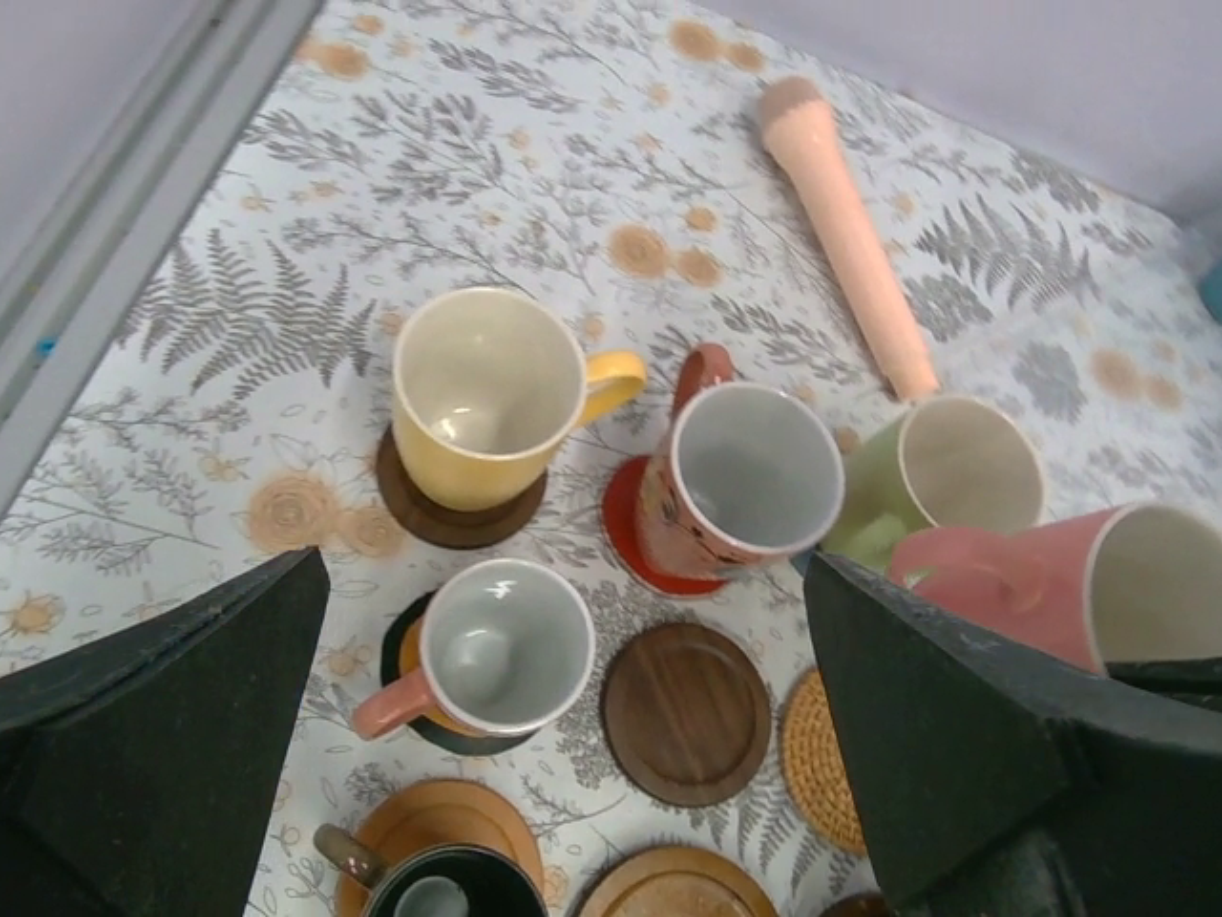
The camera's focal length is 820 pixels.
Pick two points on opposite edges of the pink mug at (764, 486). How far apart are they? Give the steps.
True size ~ 8.6 cm
Edges: (657, 447), (838, 513)
Size in pixels = sqrt((838 - 657)**2 + (513 - 447)**2) = 193 px
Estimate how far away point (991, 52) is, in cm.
60.4
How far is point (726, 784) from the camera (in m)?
0.404
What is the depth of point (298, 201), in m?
0.473
